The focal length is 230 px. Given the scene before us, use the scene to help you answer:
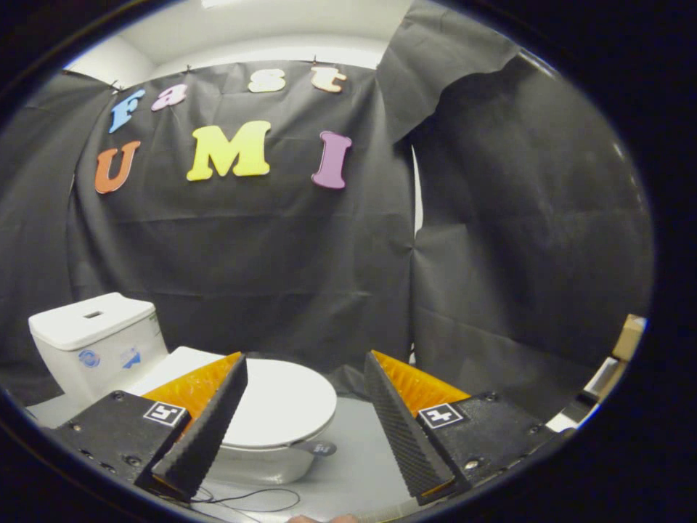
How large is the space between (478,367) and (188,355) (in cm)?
84.6

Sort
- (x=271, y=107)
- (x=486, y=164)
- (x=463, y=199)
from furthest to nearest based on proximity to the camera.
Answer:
(x=271, y=107) → (x=463, y=199) → (x=486, y=164)

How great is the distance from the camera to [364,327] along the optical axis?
101.8 cm

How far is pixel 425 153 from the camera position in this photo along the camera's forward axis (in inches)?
31.92

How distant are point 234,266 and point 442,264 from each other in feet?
2.821

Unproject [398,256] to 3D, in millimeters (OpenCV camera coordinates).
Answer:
(203, -22, 937)

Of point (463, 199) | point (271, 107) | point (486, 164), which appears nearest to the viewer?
point (486, 164)

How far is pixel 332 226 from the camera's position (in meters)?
1.028

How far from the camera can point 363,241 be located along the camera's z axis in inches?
39.31

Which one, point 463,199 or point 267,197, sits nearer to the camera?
point 463,199

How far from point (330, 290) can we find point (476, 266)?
647 millimetres

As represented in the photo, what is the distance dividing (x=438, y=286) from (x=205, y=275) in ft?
3.231

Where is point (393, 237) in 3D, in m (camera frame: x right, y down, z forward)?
(0.186, -0.109, 0.934)

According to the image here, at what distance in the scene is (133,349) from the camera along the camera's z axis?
344mm

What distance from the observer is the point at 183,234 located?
88.9cm

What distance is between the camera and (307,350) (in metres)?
1.068

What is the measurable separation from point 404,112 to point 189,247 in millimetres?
1189

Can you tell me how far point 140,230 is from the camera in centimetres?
82.9

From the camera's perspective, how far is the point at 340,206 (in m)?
1.015

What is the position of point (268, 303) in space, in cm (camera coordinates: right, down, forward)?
(-36.5, 22.2, 101.7)

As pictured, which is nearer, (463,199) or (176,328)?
(463,199)

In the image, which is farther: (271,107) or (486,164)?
(271,107)

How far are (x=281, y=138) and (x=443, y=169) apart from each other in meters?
0.738
